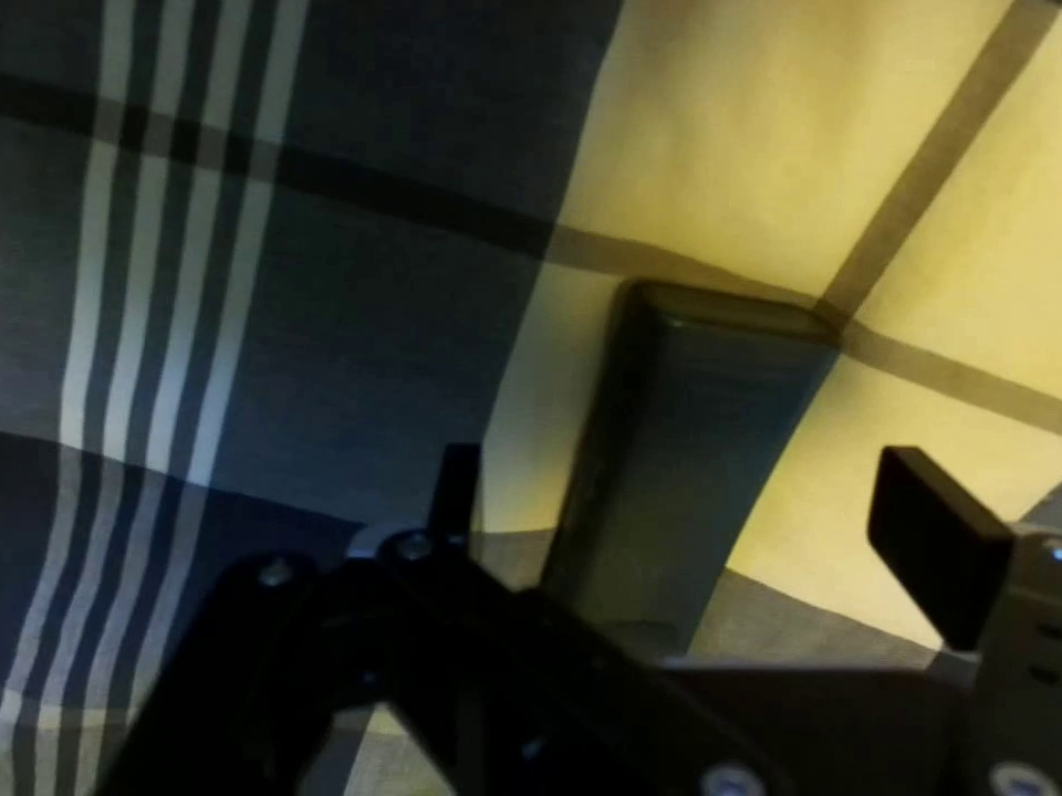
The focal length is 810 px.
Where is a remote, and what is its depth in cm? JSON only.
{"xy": [676, 470], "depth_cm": 19.9}
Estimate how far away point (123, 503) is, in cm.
20.2
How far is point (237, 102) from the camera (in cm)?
16.5
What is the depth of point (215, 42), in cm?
16.1
